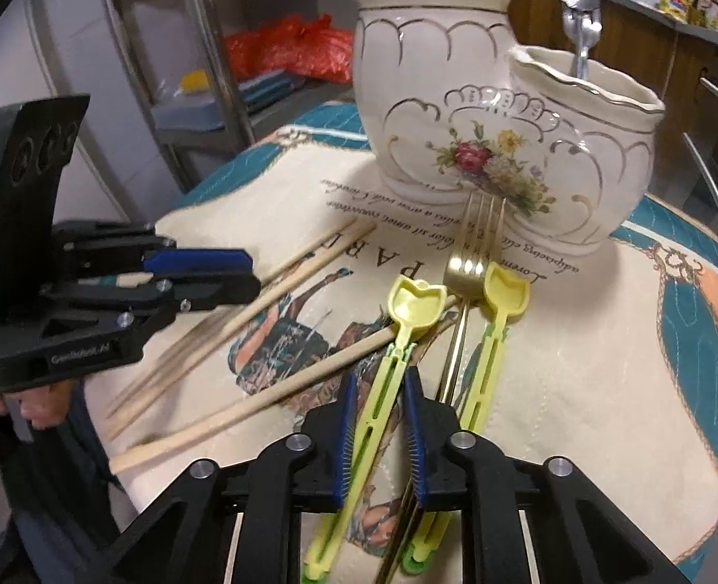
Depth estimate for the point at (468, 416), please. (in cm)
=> 10.6 cm
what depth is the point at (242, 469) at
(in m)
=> 0.074 m
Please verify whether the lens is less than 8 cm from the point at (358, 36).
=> No
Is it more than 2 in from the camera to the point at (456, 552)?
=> Yes
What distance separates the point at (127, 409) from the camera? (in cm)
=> 13.1 cm
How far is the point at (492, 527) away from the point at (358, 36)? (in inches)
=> 7.6 in
